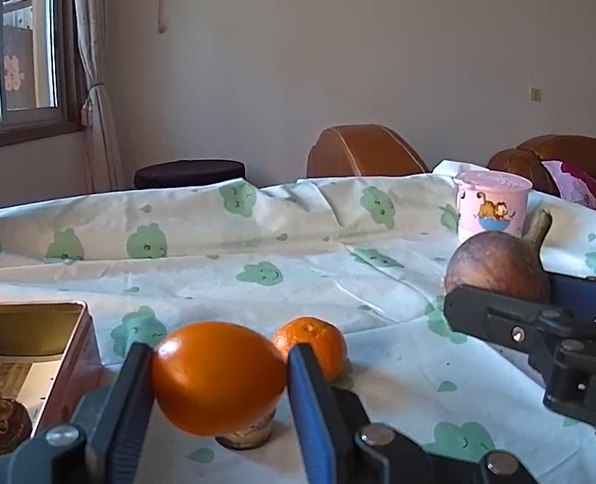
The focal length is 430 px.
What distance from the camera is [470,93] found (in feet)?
8.147

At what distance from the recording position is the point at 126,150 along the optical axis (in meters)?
2.487

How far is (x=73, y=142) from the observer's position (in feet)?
6.719

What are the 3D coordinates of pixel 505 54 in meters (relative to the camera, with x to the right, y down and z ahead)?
(1.432, -1.216, 2.399)

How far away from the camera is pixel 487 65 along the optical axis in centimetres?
242.6

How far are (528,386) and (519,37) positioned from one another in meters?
2.931

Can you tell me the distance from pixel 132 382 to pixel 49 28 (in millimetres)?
2470

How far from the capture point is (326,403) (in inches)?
3.50

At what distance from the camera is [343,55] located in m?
2.407

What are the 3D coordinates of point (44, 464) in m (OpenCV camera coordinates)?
(-0.043, 0.040, 0.058)

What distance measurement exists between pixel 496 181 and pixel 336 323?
1.000 feet

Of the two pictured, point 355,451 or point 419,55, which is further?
point 419,55

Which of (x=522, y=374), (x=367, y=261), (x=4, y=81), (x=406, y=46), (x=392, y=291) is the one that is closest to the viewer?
(x=522, y=374)

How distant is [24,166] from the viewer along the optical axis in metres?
1.614

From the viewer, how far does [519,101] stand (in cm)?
249.4

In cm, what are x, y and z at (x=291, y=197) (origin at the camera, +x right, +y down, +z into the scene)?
(-0.8, -5.3, 51.2)

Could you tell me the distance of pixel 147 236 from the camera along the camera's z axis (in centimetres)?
43.8

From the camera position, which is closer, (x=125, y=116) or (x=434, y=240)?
(x=434, y=240)

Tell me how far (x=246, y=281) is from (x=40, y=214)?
0.829ft

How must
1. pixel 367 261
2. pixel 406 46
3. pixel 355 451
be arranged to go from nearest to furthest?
pixel 355 451, pixel 367 261, pixel 406 46

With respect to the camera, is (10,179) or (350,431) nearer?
(350,431)

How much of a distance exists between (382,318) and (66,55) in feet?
7.806

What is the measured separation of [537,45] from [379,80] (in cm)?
124.1
